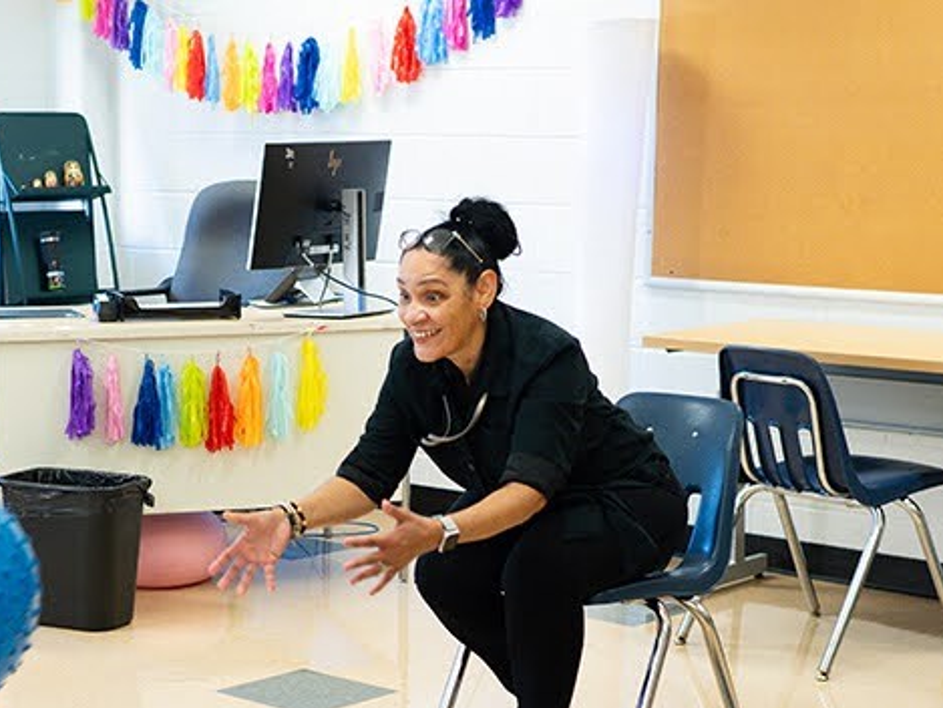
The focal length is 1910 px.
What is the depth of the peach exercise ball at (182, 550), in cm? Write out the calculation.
Opposite edges: (139, 544), (227, 544)
Actual size ≈ 24.8 cm
Apparent size = 227 - 139 = 88 px
Depth = focal length × actual size / apparent size = 1910 × 24.8 / 88 = 538.3 cm
